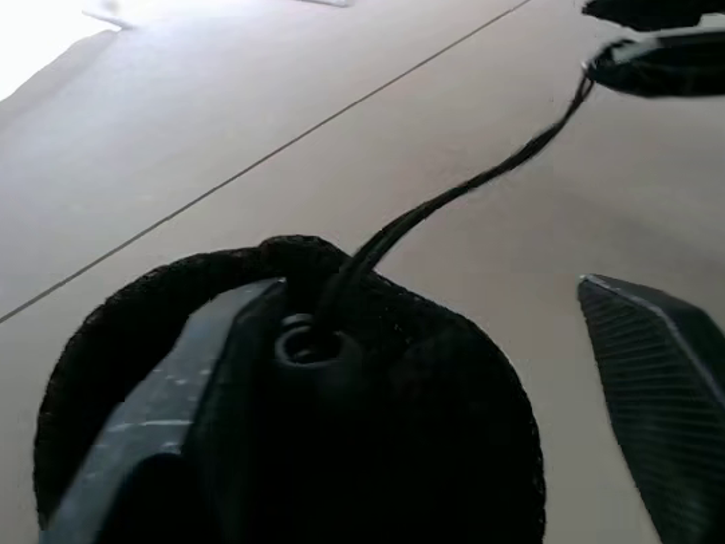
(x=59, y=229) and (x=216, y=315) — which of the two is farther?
(x=59, y=229)

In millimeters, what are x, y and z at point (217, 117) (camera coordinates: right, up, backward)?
(-76, 82, -279)

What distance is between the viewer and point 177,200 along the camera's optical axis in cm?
23.4

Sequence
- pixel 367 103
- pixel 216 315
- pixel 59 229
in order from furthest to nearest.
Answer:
pixel 367 103, pixel 59 229, pixel 216 315

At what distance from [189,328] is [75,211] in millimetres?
178

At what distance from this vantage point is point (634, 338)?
3.15 inches

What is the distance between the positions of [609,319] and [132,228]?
193mm

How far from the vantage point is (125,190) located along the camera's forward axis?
237mm

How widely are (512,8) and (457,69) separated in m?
0.13

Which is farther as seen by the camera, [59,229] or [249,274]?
[59,229]

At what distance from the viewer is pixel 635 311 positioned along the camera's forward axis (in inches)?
3.14

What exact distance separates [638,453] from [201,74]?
30.2 cm

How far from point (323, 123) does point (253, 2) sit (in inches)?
6.43

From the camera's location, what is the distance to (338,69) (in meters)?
0.32

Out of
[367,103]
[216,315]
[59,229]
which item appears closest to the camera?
[216,315]

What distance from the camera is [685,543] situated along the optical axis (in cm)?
6.6

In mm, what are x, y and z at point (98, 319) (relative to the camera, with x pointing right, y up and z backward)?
(-50, -9, -102)

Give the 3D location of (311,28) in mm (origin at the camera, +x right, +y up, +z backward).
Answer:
(-35, 168, -360)

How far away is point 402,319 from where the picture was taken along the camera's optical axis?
103mm

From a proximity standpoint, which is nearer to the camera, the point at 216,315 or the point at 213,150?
the point at 216,315

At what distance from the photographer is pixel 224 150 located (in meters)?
0.26

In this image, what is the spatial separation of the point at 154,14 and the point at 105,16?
0.102 ft

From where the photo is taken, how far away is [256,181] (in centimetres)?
24.5
